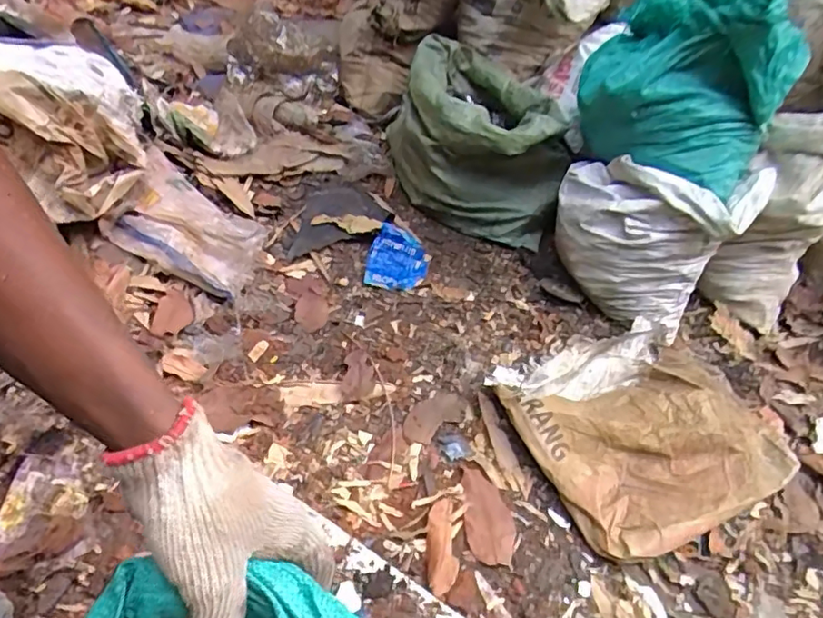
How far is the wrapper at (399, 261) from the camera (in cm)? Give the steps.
Edges: (391, 223), (391, 290)
True span ≈ 14.2 cm
Apparent span = 290 − 223 = 67 px
Focal length ≈ 580 px
Depth = focal length × true span / apparent span = 580 × 14.2 / 67 = 122.9 cm
